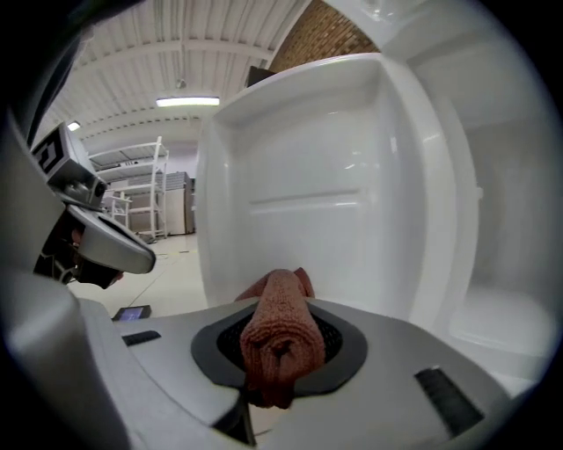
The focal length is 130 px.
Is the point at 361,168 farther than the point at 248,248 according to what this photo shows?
No

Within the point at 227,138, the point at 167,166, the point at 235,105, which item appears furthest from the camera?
the point at 167,166

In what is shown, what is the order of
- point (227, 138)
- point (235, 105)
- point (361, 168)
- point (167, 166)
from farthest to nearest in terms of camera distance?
1. point (167, 166)
2. point (227, 138)
3. point (235, 105)
4. point (361, 168)

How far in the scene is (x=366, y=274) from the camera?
0.123m

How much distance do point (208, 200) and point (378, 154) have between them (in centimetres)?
21.6

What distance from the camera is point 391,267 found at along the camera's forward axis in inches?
4.20

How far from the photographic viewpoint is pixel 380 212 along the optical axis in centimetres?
11.4

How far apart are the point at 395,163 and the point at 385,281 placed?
0.387 feet

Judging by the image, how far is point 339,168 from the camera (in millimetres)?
132

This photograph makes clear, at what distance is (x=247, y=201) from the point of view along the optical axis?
178mm

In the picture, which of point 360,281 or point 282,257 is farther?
point 282,257

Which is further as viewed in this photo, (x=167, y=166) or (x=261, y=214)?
(x=167, y=166)

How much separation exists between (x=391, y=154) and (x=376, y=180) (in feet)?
0.104

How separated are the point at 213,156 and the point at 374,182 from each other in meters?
0.214

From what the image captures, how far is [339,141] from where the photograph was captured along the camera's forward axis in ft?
0.421

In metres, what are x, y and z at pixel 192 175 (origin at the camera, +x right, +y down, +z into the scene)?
(-2.456, -1.357, 3.100)

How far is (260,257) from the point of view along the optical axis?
0.175 meters

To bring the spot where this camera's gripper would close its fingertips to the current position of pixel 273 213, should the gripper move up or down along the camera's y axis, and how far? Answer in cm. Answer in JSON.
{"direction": "up", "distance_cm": 6.8}

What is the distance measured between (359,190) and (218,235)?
18.7cm

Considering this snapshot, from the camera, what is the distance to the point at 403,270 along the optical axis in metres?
0.095

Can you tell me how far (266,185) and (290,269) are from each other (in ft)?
0.364

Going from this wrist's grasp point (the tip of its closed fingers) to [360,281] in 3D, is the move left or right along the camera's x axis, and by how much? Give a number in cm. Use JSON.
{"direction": "right", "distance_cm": 9.1}

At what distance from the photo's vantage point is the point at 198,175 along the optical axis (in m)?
0.172

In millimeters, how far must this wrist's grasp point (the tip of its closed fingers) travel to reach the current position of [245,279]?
95

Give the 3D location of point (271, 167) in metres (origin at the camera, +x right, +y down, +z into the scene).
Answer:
(-0.014, -0.075, 0.164)

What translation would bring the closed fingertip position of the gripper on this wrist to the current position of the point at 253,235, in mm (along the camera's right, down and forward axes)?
(-32, -38, 71)

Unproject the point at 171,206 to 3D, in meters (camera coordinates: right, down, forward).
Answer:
(-2.663, -0.432, 2.628)
